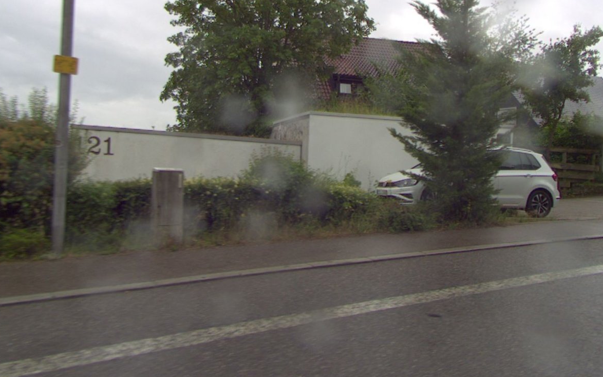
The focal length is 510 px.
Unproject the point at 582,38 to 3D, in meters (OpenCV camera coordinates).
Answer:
(11.36, -5.86, 20.97)

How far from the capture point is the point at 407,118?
9.86 metres

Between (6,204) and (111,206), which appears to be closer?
(6,204)

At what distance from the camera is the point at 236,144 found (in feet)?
42.3

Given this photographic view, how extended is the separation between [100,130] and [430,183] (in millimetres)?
7689

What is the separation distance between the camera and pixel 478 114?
9.82m

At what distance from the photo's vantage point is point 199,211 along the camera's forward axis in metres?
7.51

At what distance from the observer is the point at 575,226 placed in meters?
10.0

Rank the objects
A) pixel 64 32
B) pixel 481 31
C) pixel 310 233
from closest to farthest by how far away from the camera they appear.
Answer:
pixel 64 32 < pixel 310 233 < pixel 481 31

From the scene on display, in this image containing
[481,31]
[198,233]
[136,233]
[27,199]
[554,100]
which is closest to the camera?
[27,199]

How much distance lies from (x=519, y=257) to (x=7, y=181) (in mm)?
6849

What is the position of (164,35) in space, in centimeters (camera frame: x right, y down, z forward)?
(-567, -604, 2018)

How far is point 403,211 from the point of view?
29.9 ft

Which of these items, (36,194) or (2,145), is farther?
(36,194)

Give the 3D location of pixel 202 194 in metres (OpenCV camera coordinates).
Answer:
(-1.49, 0.08, 7.51)

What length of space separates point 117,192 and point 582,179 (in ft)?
73.2

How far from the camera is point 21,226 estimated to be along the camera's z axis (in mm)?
6158

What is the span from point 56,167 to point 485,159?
748 centimetres

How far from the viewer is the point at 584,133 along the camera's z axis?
24.4 m

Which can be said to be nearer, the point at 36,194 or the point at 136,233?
the point at 36,194

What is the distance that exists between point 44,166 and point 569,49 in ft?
72.4

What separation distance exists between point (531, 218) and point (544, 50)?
471 inches

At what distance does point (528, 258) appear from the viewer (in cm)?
733
